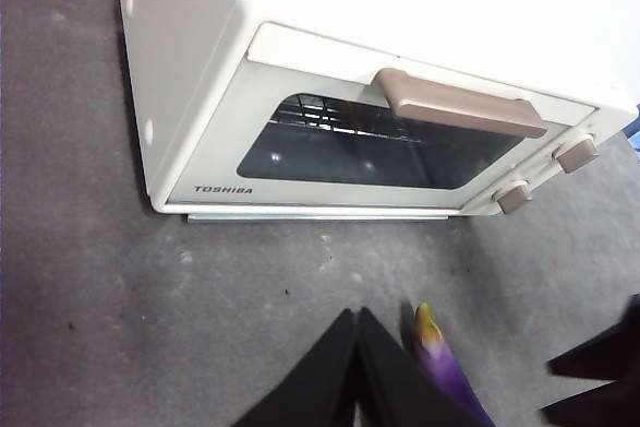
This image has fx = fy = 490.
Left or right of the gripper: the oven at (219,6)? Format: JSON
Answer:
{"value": "left"}
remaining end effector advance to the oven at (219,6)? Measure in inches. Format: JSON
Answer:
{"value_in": 6.0}
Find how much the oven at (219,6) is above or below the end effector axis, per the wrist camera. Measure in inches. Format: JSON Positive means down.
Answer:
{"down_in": -3.0}
